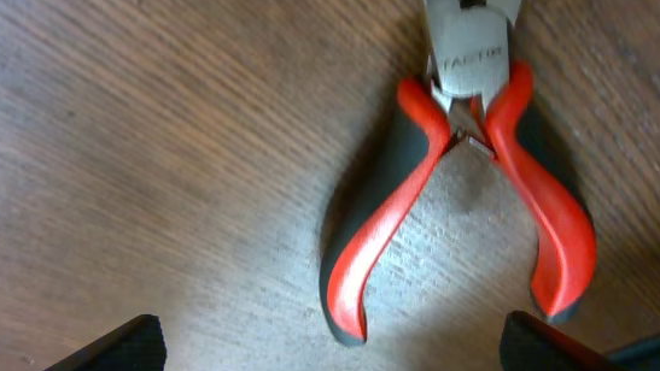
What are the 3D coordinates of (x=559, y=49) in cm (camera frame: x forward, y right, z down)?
(7.7, 4.5, -2.7)

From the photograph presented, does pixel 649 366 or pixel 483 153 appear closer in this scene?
pixel 483 153

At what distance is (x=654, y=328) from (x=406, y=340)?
0.299 ft

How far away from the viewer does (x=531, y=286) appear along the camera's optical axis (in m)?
0.118

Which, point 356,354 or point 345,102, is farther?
point 356,354

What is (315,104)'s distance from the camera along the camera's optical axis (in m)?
0.083

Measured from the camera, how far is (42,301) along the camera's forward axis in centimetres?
12.0

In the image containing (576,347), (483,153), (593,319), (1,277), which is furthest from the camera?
(593,319)

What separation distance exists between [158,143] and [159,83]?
1.5 cm

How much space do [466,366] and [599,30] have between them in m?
0.127

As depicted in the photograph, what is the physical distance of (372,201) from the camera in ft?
0.277

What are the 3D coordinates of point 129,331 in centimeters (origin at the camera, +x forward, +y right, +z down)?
(8.1, -4.2, 3.1)

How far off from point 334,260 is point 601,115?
0.069 m

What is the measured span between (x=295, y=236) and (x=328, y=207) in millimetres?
13

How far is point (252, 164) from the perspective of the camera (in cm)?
9.2

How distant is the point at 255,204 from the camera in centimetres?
9.9

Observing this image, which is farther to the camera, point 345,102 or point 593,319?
point 593,319

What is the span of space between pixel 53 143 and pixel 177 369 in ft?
0.324

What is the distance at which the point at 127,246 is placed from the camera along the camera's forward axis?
0.107 m

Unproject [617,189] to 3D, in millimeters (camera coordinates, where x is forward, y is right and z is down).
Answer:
(99, 74, 1)

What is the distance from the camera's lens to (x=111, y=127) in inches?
3.34

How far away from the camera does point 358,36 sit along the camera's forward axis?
7.5 cm

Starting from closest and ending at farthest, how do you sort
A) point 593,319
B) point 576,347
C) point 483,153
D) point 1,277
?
point 576,347 → point 483,153 → point 1,277 → point 593,319
